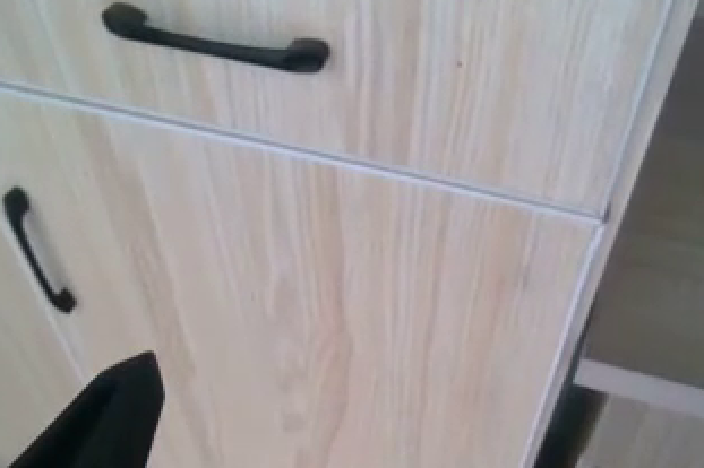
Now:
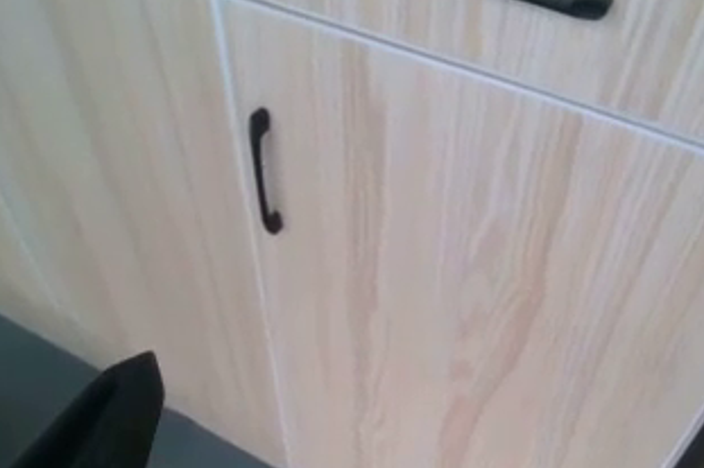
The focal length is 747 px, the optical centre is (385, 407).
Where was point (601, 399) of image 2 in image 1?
[435, 435]
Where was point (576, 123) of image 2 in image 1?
[330, 174]
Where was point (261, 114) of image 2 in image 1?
[15, 193]
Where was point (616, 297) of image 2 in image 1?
[421, 338]
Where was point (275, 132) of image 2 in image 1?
[36, 209]
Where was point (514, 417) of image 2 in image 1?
[360, 461]
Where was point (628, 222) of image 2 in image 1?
[410, 266]
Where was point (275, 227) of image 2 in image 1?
[67, 304]
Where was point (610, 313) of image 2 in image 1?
[419, 354]
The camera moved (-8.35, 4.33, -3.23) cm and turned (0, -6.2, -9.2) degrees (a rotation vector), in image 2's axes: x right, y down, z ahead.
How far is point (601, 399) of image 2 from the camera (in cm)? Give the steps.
Match in image 1: (435, 435)
Lens distortion: small
Corrected for the turn = (435, 435) rotated by (0, 6.2, 9.2) degrees = (512, 450)
Parallax in x = 512 - 601 = -89 px
Pixels from centre = 512 - 385 = 127 px
Depth = (focal length · move right - pixels from centre · move ahead) / parallax = (747 · (-8.35) - 127 · (-3.23)) / (-89) = (-6237.45 - (-410.21)) / (-89) = -5827.24 / (-89) = 65.5 cm
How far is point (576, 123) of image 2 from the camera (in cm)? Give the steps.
Match in image 1: (330, 174)
Lens distortion: small
Corrected for the turn = (330, 174) rotated by (0, 6.2, 9.2) degrees = (449, 175)
Parallax in x = 449 - 576 = -127 px
Pixels from centre = 449 - 385 = 64 px
Depth = (focal length · move right - pixels from centre · move ahead) / parallax = (747 · (-8.35) - 64 · (-3.23)) / (-127) = (-6237.45 - (-206.72)) / (-127) = -6030.73 / (-127) = 47.5 cm
